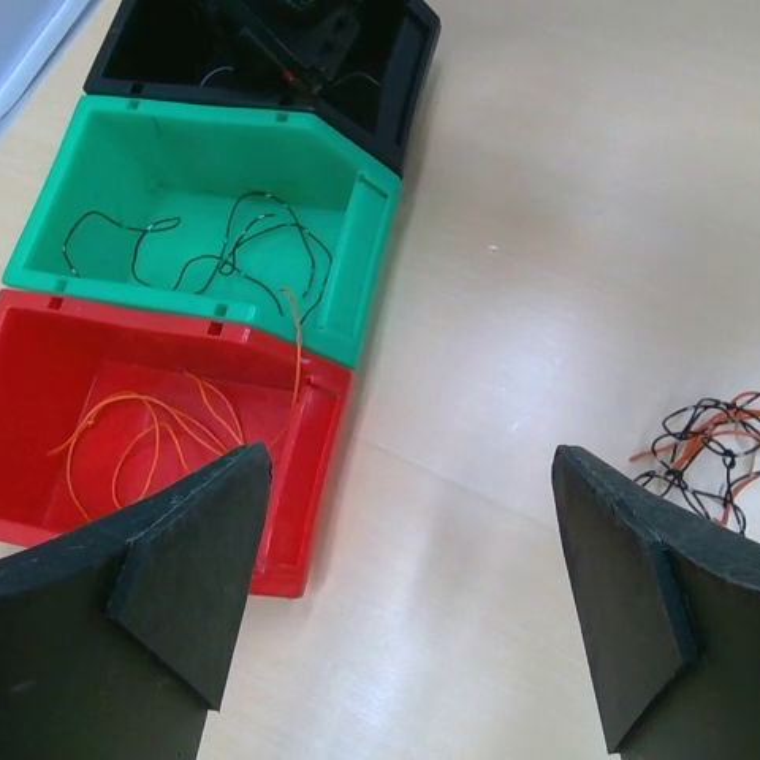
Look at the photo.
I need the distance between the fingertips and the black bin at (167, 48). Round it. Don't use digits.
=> Thirty-seven centimetres
